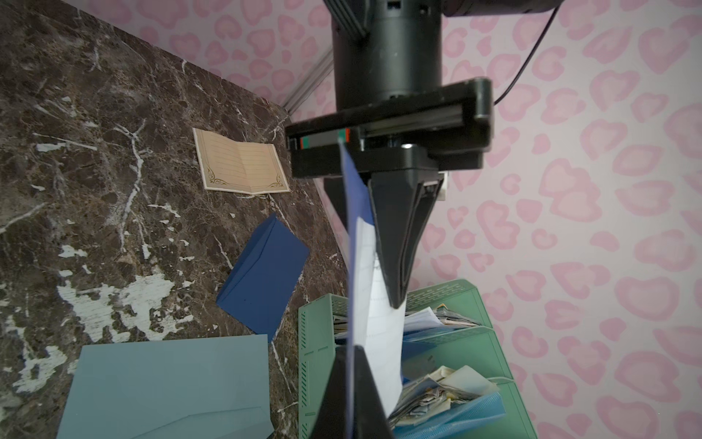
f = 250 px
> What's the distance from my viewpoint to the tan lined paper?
53.2 centimeters
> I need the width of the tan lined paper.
18.1 centimeters
